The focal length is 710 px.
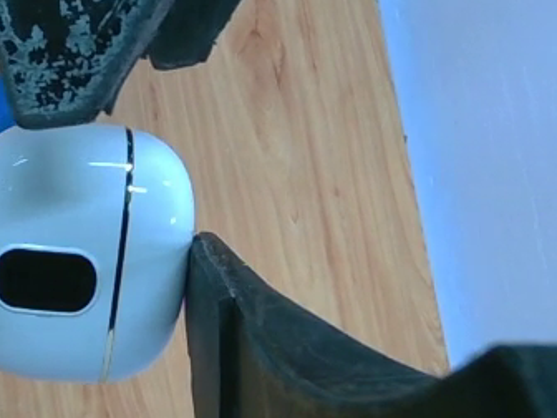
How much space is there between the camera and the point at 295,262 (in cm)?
56.4

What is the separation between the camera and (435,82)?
661 millimetres

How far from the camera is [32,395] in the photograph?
40.6 cm

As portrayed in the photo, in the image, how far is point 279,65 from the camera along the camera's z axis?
0.576 metres

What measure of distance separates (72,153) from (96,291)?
0.026 meters

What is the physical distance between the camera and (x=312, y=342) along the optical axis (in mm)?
89

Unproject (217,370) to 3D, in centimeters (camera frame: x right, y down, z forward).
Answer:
(-0.8, 2.2, 9.8)

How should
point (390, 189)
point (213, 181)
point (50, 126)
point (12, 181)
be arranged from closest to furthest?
1. point (50, 126)
2. point (12, 181)
3. point (213, 181)
4. point (390, 189)

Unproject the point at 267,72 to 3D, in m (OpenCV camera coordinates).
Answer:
(-0.010, -0.107, 0.566)

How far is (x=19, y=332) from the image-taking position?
128 millimetres

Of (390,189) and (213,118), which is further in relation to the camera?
(390,189)

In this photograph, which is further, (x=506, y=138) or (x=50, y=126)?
(x=506, y=138)

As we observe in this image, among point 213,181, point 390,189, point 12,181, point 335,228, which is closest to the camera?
point 12,181

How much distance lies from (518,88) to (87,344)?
54.4 cm

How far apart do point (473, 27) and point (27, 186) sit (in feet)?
1.855

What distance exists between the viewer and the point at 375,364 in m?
0.081

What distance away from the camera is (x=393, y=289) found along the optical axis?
638mm

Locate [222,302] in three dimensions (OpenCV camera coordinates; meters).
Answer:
(-0.008, 0.013, 0.102)

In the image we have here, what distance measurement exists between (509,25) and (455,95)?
7.1cm

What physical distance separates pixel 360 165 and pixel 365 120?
4.1 cm

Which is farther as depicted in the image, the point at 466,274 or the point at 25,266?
the point at 466,274

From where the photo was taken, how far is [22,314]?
0.126 meters

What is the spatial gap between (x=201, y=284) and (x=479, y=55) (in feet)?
1.834
